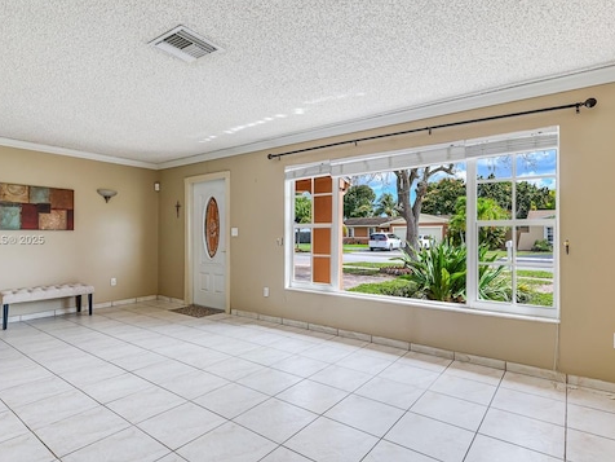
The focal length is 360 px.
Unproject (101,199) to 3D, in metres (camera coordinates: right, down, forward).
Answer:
(-3.41, -0.51, 5.82)

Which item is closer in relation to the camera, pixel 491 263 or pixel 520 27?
pixel 520 27

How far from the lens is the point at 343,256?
15.5 ft

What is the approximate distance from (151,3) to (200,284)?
469cm

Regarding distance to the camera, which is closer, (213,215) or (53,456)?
(53,456)

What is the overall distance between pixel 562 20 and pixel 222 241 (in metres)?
4.74

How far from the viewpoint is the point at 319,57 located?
270 cm

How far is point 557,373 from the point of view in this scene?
121 inches

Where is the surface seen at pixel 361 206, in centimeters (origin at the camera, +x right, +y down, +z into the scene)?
(69, -31, 476)

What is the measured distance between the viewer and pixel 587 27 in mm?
2379

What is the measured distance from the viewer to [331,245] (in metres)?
4.63

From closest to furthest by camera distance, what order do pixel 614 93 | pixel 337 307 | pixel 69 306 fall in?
pixel 614 93 < pixel 337 307 < pixel 69 306

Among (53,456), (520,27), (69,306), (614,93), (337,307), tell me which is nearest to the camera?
(53,456)

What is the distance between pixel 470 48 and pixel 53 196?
18.5 ft

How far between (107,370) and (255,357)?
52.6 inches

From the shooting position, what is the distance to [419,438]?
2184 mm

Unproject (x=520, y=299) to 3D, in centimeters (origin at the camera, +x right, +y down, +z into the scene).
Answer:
(197, 64, 344)

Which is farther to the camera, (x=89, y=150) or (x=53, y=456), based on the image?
(x=89, y=150)

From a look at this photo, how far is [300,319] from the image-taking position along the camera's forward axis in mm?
4735

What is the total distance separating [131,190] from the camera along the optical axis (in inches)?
247

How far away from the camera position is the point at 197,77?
298 cm

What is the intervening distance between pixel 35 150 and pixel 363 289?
5.02m

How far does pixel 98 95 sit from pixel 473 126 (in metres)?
3.54
